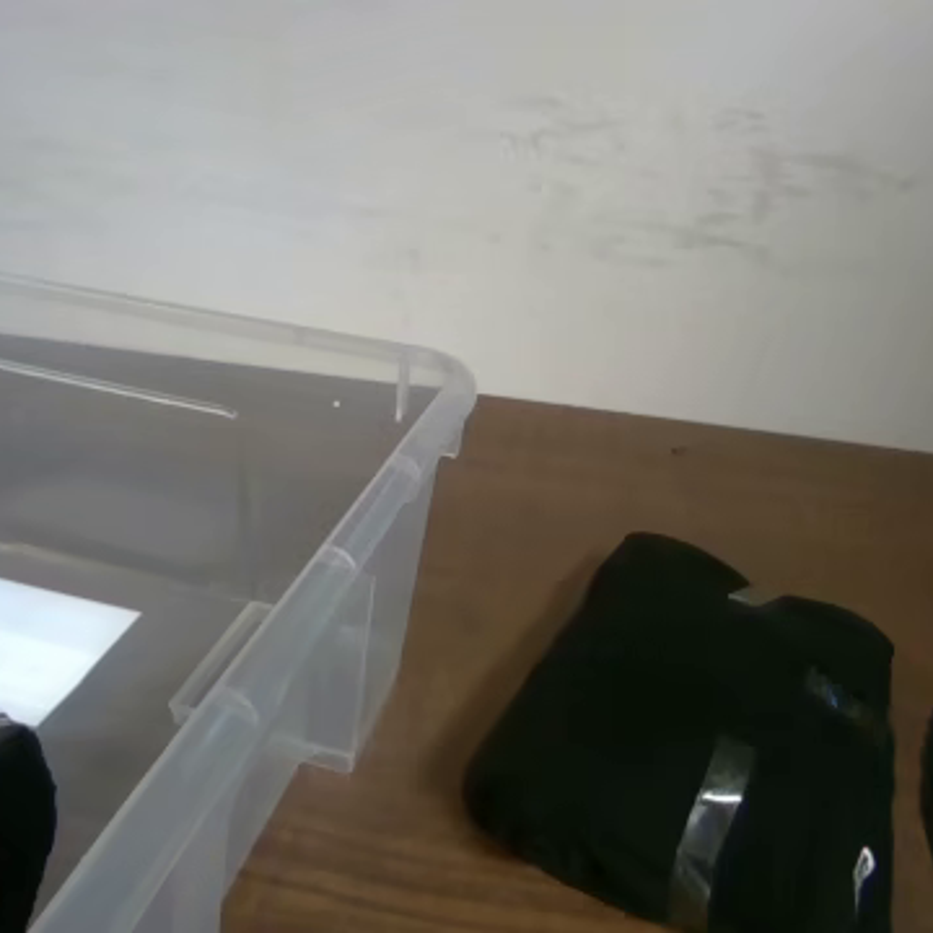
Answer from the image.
Q1. Measure the gap from the fingertips to the container near (123, 470). Measure in m.
A1. 0.339 metres

Q2. I need the distance between the fingertips and the black garment near (680, 672). Measure in m.
A2. 0.226 metres

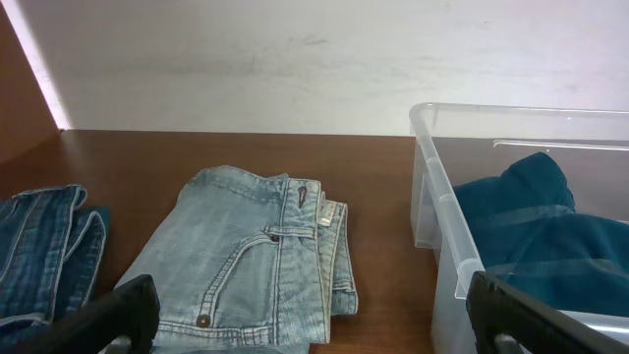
Q3. Measure the gap from the fingertips to the container near (582, 137). Measure in m.
A3. 0.386 metres

Q4. I need the distance between the fingertips and the light blue jeans near (243, 260). Measure in m.
A4. 0.215 metres

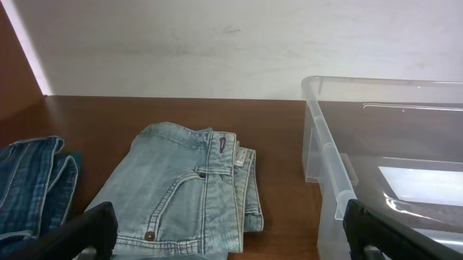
Q5. Measure the gap from the fingertips to the container near (383, 146). Measure in m.
A5. 0.385 metres

Q6. I need the distance between the fingertips and the light blue jeans near (179, 191). Measure in m.
A6. 0.215 metres

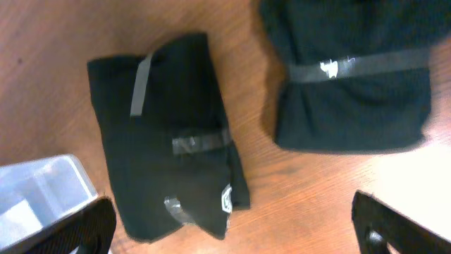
Q7. Measure the gap from the fingertips to the black garment near (356, 113). Measure in m.
A7. 0.134 metres

